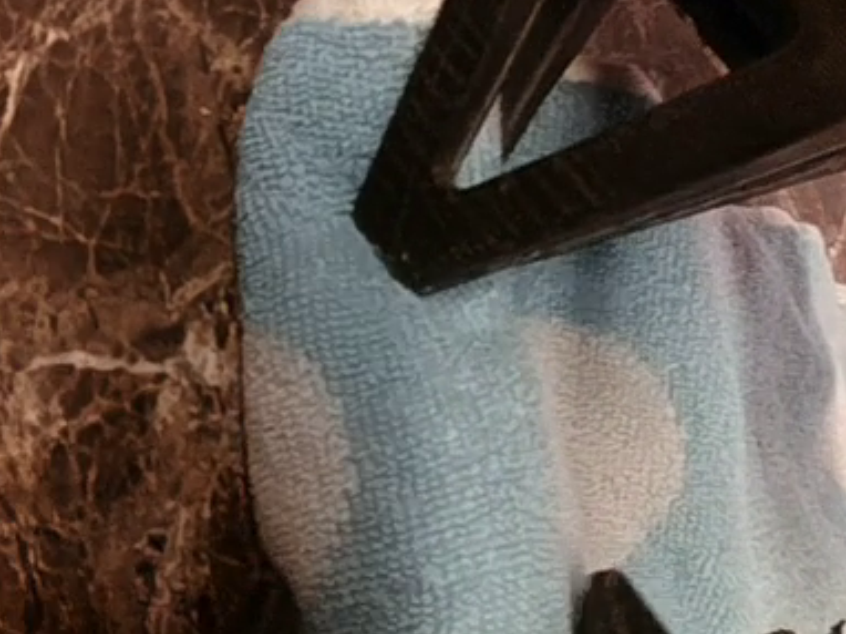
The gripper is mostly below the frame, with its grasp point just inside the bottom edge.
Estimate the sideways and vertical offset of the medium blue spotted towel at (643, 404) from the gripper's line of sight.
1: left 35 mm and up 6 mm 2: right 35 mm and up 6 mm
2
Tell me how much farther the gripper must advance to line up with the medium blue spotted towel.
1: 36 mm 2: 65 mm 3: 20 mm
1
